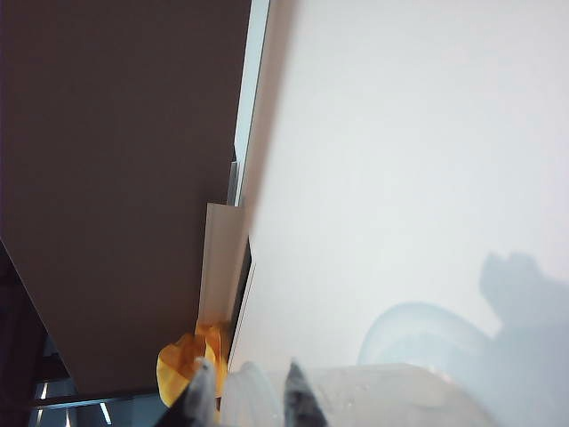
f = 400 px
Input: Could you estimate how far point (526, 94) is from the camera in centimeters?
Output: 11.4
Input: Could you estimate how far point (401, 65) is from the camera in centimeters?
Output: 17.9
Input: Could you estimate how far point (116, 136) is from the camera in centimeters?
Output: 49.3
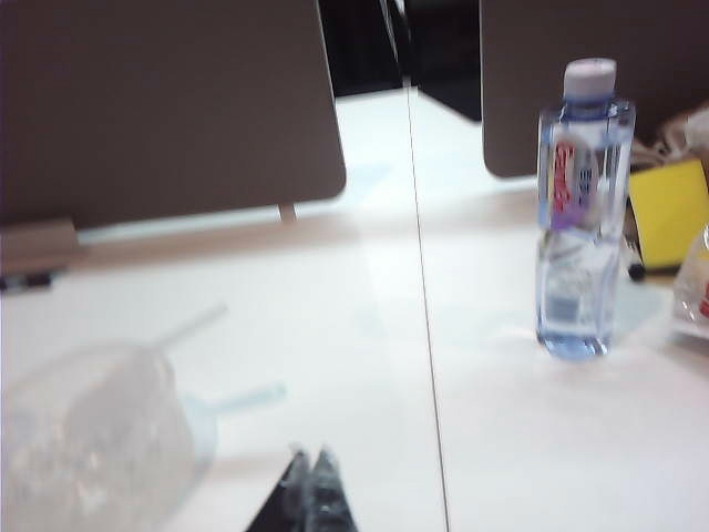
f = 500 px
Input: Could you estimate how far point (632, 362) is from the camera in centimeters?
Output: 41.1
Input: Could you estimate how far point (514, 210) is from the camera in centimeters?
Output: 67.7
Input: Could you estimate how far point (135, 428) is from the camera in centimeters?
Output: 38.0
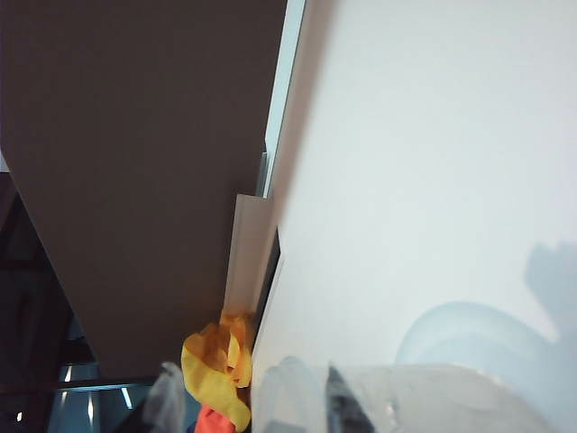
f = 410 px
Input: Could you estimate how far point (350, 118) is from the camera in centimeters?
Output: 29.5
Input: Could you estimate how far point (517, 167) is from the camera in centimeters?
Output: 13.8
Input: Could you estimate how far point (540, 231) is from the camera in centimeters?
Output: 12.8
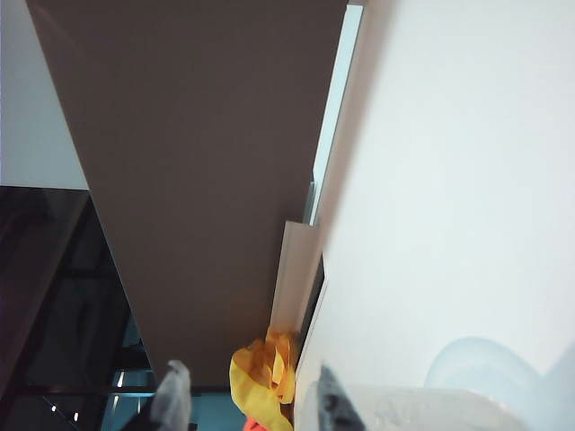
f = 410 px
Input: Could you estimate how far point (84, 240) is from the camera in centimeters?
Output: 414.7
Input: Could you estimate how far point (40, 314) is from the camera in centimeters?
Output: 333.4
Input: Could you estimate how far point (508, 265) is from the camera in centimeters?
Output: 17.5
